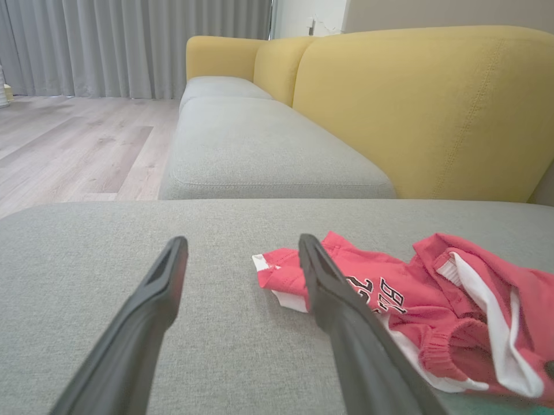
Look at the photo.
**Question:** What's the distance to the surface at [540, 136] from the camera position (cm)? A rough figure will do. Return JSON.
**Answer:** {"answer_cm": 66}

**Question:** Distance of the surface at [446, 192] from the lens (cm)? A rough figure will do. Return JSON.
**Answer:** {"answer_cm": 69}

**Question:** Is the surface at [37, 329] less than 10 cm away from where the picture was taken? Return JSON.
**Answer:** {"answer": false}

